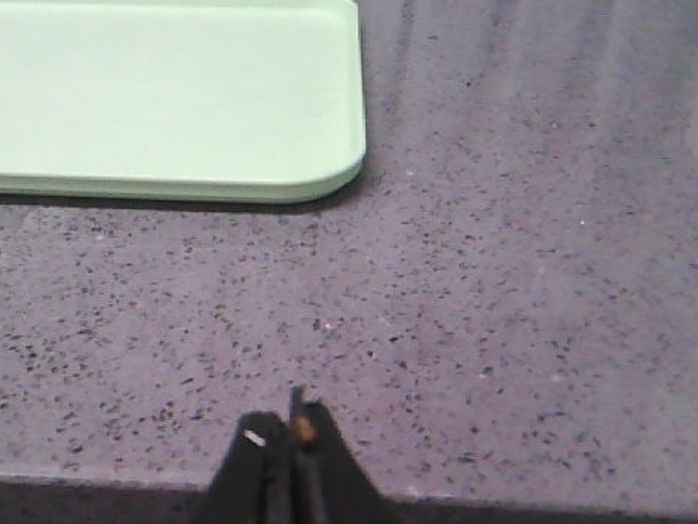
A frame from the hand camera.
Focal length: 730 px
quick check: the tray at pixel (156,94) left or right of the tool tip Left.
